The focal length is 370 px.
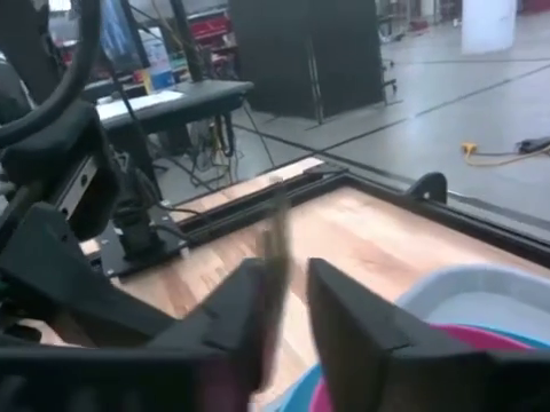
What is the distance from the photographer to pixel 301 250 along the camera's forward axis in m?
0.515

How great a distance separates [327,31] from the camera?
3.807 m

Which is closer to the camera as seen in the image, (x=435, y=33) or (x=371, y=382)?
(x=371, y=382)

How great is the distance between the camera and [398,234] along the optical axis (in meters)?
0.506

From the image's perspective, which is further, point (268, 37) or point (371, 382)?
point (268, 37)

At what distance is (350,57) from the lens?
4018mm

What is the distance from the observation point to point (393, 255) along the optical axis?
467 millimetres

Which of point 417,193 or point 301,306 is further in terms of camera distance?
point 417,193

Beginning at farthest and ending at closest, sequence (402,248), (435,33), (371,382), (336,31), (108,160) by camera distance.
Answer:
(435,33) > (336,31) > (402,248) > (108,160) > (371,382)

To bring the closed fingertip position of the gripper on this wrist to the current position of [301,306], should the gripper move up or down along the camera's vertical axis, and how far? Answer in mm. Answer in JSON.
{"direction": "down", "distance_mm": 92}

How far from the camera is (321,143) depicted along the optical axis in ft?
11.613

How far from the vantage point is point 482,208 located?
2.129m

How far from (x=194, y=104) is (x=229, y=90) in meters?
0.112

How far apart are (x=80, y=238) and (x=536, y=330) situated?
1.214ft

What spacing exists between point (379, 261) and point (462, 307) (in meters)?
0.112

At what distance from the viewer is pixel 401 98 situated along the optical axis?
4307 millimetres

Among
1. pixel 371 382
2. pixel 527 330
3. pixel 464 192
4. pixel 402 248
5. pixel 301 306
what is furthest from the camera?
pixel 464 192

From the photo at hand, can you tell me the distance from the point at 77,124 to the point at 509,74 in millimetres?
4966

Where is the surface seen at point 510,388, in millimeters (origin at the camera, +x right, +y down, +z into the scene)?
(23, 18, 37)

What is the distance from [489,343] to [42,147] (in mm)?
258

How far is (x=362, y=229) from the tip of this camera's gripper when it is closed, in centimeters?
44.2

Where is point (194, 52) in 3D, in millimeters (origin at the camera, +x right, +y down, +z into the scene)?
(-308, -583, 1386)

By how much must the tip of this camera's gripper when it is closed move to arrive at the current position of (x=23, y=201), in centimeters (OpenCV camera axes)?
(-10.0, -2.1, 2.6)

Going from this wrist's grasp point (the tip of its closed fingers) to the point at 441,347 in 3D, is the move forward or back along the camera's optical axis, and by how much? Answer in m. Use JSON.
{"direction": "back", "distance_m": 0.049}

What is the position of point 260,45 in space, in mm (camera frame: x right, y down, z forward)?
(-177, -1881, 4342)

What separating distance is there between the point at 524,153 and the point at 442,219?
259.8 cm

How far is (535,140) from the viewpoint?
2.720 metres
